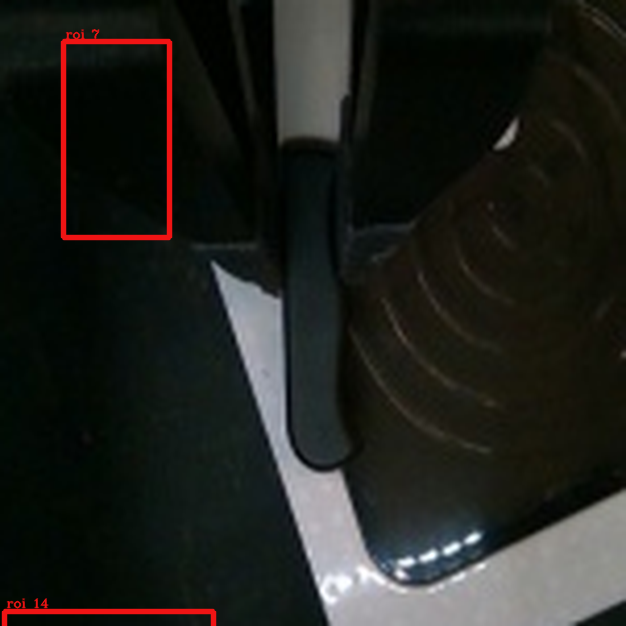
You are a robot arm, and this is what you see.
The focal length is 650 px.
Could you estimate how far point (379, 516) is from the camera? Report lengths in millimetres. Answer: 165 millimetres
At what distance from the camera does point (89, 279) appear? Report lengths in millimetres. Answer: 177 millimetres
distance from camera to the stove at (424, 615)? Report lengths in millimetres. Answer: 165 millimetres
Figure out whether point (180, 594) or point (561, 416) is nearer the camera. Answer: Point (561, 416)
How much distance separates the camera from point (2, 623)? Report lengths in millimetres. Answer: 196 millimetres
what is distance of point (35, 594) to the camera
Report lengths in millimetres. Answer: 193 millimetres
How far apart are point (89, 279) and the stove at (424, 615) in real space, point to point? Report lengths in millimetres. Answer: 110 millimetres
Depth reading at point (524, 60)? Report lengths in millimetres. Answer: 73 millimetres
